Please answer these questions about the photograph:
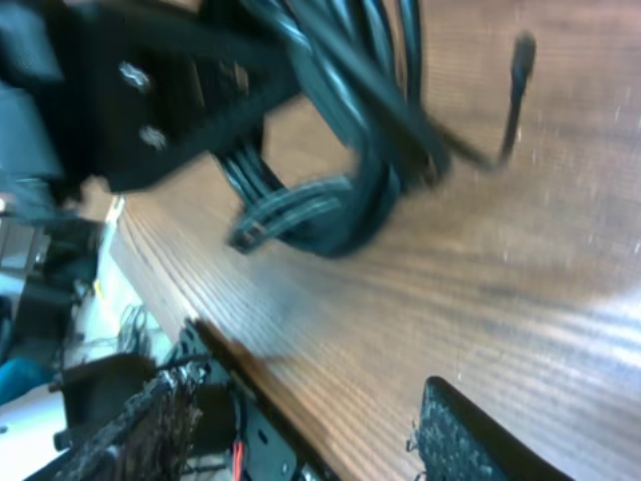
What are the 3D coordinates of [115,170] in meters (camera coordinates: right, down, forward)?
(-0.073, -0.025, 0.152)

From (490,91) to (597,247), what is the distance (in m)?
0.129

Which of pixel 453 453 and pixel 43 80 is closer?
pixel 453 453

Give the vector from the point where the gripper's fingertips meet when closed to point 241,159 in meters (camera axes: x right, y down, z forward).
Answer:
(-0.029, -0.066, 0.076)

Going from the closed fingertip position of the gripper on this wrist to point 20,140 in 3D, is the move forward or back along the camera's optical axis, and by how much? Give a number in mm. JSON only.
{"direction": "forward", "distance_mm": 30}

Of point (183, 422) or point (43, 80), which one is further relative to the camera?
point (43, 80)

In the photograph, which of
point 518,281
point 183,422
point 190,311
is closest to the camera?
point 183,422

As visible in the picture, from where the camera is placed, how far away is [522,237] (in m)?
0.269

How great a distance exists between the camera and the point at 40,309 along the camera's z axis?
3.245m

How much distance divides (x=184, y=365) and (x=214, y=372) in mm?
41

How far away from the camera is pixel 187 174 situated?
62.6 centimetres

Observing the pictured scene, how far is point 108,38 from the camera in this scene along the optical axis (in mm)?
134

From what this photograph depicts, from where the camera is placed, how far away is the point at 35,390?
31.4cm

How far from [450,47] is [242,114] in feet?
0.784

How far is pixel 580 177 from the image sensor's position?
9.90 inches

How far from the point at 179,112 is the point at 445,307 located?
21.7 cm

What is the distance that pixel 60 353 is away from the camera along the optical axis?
321.1cm

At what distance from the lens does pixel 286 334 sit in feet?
1.347

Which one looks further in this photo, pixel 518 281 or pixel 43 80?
pixel 518 281

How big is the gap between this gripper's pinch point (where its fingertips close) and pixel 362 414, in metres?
0.259

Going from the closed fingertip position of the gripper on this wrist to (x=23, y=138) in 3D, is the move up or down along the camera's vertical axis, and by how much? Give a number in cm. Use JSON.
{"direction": "up", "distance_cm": 6.4}

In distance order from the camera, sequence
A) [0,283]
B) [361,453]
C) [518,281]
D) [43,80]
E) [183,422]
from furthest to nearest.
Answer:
[0,283] → [361,453] → [518,281] → [43,80] → [183,422]

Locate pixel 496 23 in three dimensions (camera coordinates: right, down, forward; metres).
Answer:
(0.125, -0.154, 0.308)

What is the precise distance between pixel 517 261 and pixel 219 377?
0.988 ft

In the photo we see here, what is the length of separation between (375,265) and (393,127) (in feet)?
0.719

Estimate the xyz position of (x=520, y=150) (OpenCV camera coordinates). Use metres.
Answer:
(0.128, -0.058, 0.280)

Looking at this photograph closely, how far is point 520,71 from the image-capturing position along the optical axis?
0.289 metres
